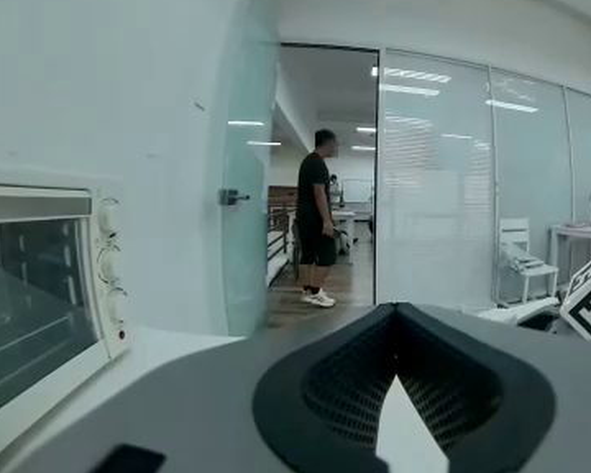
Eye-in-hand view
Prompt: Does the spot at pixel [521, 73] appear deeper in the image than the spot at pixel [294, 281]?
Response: no

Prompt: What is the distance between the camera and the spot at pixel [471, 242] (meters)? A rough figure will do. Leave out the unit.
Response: 1.8

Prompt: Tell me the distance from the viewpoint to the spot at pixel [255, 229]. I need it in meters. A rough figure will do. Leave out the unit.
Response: 1.7

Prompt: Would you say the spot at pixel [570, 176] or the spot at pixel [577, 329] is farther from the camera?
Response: spot at pixel [570, 176]

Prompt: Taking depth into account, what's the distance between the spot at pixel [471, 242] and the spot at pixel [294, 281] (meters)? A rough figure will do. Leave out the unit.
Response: 2.0

